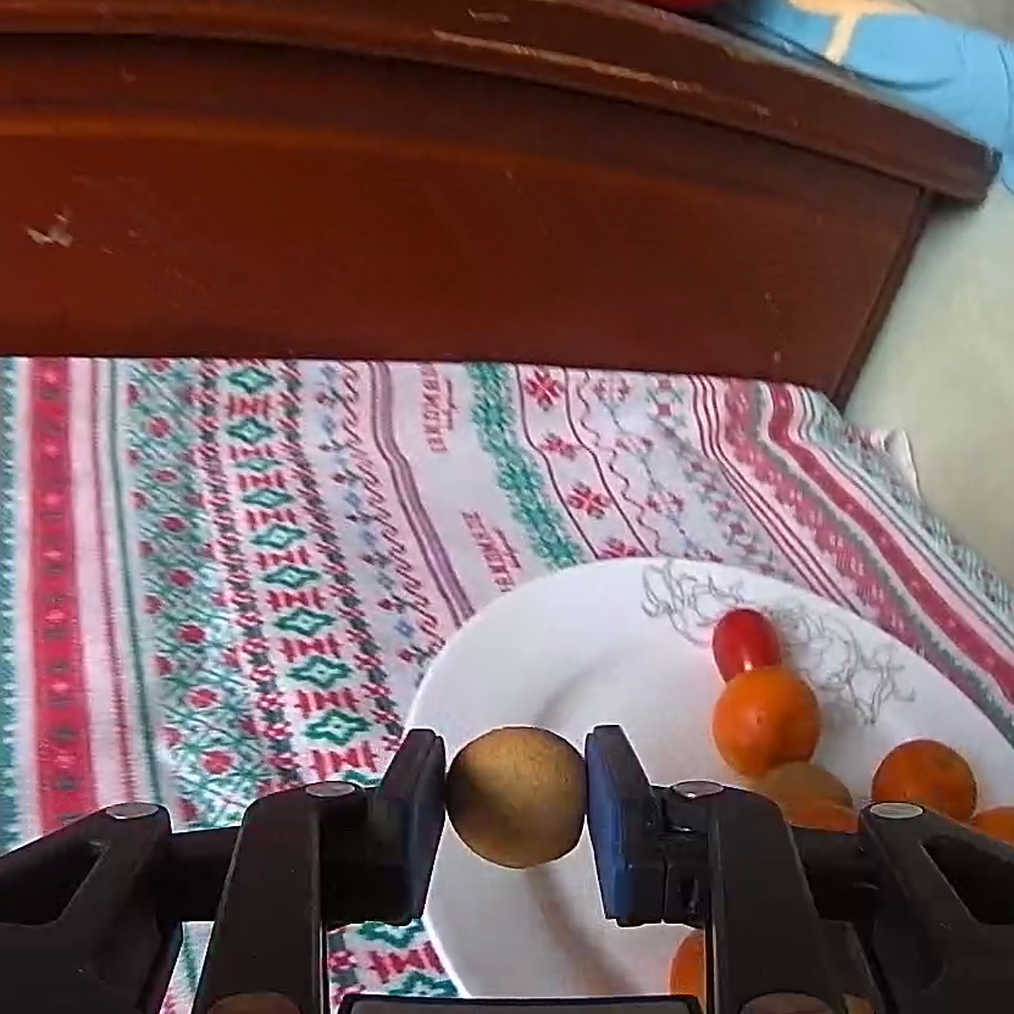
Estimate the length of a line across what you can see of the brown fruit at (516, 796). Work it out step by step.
True size ≈ 2.4 cm
Endpoints: (516, 726), (516, 869)
Apparent size = 869 - 726 = 143 px
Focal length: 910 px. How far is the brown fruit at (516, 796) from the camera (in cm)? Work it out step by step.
Depth = focal length · true size / apparent size = 910 · 2.4 / 143 = 15.3 cm
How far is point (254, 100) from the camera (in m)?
0.25
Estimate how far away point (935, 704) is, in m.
0.28
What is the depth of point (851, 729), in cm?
27.2
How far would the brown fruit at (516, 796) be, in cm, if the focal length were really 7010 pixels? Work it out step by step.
Depth = focal length · true size / apparent size = 7010 · 2.4 / 143 = 117.7 cm
